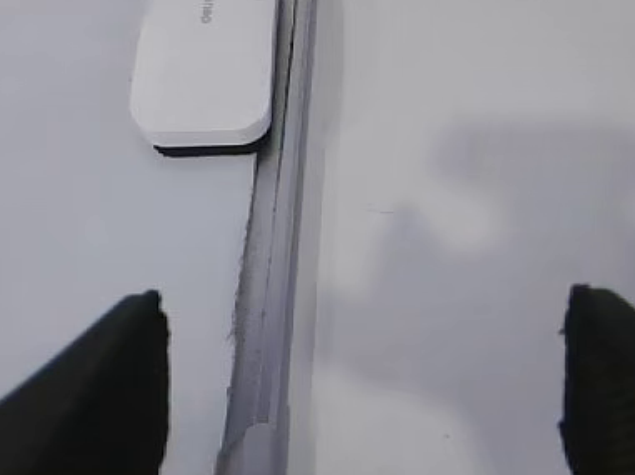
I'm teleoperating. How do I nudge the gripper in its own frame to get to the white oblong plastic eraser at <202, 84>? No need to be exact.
Left by 0.07 meters, then down by 0.04 meters, then forward by 0.24 meters
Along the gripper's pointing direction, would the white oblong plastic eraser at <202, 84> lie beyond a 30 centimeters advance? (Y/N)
N
